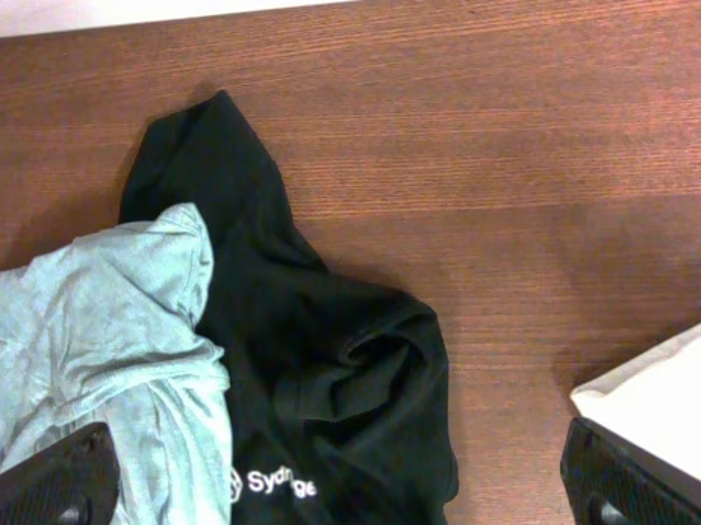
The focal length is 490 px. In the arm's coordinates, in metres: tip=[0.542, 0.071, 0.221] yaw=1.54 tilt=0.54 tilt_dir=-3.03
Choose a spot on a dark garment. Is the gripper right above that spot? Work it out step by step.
Dark garment: at (330, 339)
Going straight down, the gripper lands at: (368, 358)
Offset right in the picture ≈ -0.023 m
Offset up in the picture ≈ 0.010 m
Picture right, in the arm's axes = (cos(yaw), sin(yaw)) = (cos(1.54), sin(1.54)) = (0.031, 1.000)
Picture up, in the arm's axes = (-sin(yaw), cos(yaw)) = (-1.000, 0.031)
Move = offset right × picture right + offset up × picture up = -0.023 × (0.031, 1.000) + 0.010 × (-1.000, 0.031) = (-0.011, -0.023) m
Goal = tip + move = (0.542, 0.071) + (-0.011, -0.023) = (0.531, 0.048) m
Distance to move = √((-0.011)² + (-0.023)²) = 0.025 m
Lined up (within 0.02 m)? 0.025 ≥ 0.02, so no
